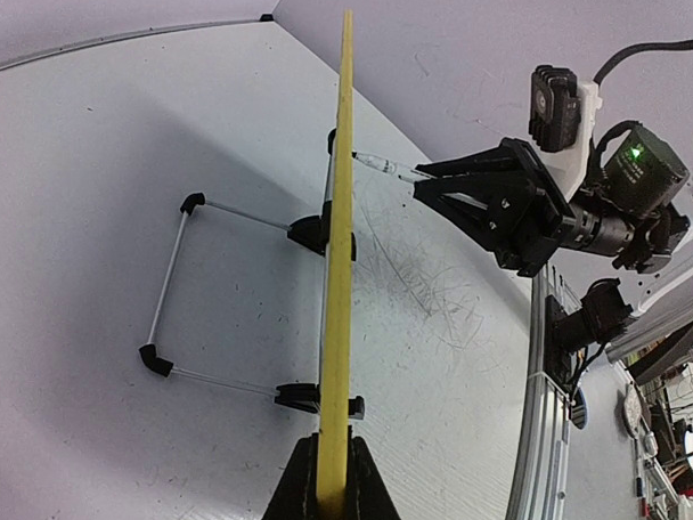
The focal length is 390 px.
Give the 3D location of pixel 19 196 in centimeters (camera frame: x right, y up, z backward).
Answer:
(-24.9, 4.7, -22.0)

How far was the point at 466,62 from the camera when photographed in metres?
0.588

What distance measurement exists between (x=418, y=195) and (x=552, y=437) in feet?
1.322

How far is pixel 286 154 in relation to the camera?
0.438m

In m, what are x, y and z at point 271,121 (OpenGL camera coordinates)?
(-0.092, 0.172, -0.456)

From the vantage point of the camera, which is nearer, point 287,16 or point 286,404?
point 286,404

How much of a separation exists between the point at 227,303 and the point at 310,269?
0.096 meters

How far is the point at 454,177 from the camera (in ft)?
0.846

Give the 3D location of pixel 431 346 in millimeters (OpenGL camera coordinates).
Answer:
(93, -94, -410)

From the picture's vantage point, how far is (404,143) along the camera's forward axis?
64.4cm

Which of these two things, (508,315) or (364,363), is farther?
(508,315)

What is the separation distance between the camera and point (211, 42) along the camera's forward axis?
0.478 m

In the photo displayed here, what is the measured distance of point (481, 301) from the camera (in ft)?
1.720

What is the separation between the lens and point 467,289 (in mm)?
519

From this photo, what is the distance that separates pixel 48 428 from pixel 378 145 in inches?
21.67

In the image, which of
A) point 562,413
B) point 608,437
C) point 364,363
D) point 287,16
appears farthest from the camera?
point 287,16

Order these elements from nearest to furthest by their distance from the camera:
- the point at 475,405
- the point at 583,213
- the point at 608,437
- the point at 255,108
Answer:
the point at 583,213, the point at 475,405, the point at 255,108, the point at 608,437

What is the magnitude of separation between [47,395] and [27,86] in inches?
11.70

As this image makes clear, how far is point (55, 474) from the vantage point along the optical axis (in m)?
0.156

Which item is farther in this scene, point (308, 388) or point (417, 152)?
point (417, 152)

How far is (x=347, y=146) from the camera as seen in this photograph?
0.132m

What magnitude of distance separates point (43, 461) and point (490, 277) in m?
0.592

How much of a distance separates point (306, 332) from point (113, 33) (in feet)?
1.492
